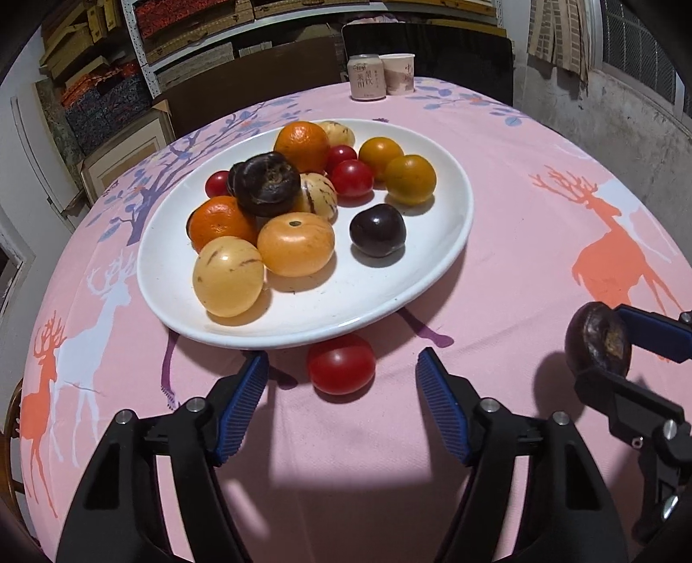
Depth of pixel (x=283, y=369) from the viewer (cm)?
13.6 cm
Depth of pixel (x=436, y=266) from the viewer (cm)?
11.5 cm
Depth of pixel (x=177, y=281) from the viewer (cm)?
16.3 cm
Depth of pixel (x=539, y=226) from the viewer (cm)?
16.9 cm
Depth of pixel (x=229, y=120) from the viewer (cm)?
45.4 cm
Depth of pixel (x=155, y=179) from the viewer (cm)?
33.9 cm
Need depth of pixel (x=529, y=172) from the camera. (in cm)
21.3 cm
